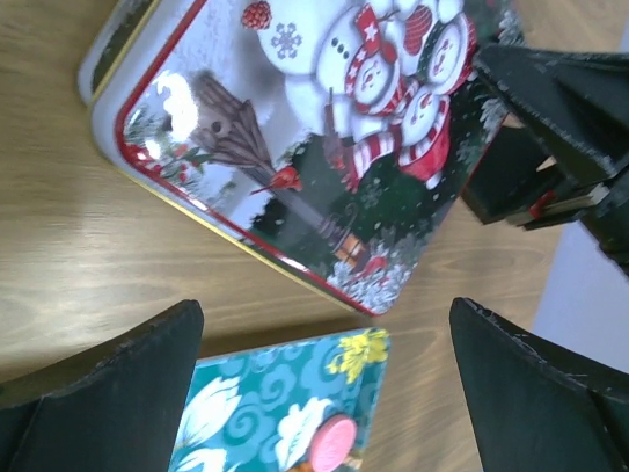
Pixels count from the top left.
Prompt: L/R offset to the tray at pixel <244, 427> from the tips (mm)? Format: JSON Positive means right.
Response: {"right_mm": -48}

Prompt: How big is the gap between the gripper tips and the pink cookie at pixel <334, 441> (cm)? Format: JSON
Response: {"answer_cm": 21.9}

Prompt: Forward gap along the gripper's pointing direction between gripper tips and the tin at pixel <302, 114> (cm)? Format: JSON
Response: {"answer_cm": 4.7}

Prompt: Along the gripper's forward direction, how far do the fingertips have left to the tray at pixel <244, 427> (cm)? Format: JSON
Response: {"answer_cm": 0.6}

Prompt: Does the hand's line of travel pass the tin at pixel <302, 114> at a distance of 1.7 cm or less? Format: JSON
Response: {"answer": false}

